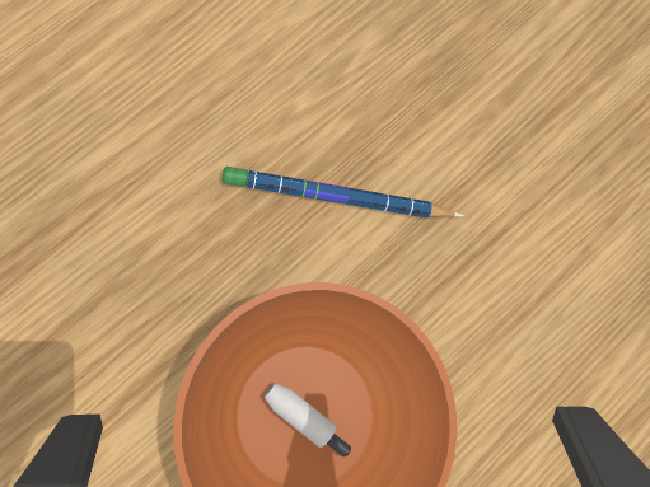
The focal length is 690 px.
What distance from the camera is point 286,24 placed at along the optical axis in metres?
0.314

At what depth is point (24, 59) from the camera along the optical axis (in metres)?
0.288

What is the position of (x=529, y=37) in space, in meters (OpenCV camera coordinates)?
(0.098, -0.099, 0.339)

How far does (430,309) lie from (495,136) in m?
0.087

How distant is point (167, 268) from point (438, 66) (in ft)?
0.512

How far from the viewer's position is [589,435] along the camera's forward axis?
0.457 ft

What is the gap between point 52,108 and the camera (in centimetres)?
28.8

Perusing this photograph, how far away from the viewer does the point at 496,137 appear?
1.081 feet

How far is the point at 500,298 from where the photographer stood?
1.054ft

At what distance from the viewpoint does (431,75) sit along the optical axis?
32.6cm

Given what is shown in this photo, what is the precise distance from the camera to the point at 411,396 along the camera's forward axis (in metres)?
0.290

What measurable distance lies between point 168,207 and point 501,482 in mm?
189

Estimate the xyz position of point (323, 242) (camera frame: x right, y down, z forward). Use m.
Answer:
(-0.001, -0.001, 0.307)

